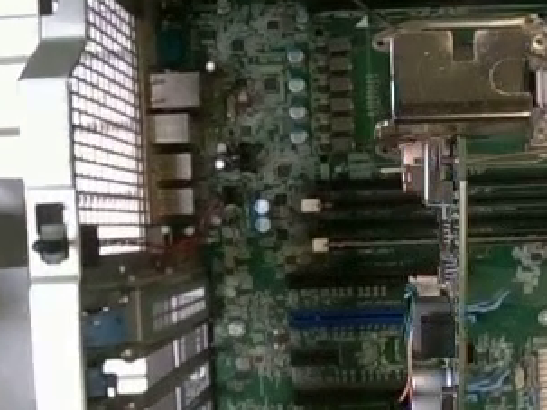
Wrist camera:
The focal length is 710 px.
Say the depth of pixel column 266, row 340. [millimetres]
It's about 379 millimetres away.
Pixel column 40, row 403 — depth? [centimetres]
23.7 centimetres.
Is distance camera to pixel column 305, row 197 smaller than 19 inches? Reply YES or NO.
YES
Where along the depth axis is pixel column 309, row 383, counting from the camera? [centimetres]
I'd estimate 37.4 centimetres.
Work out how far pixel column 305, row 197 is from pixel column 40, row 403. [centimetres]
Around 18.1 centimetres, point to point.
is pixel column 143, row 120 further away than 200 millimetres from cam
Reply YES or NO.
YES
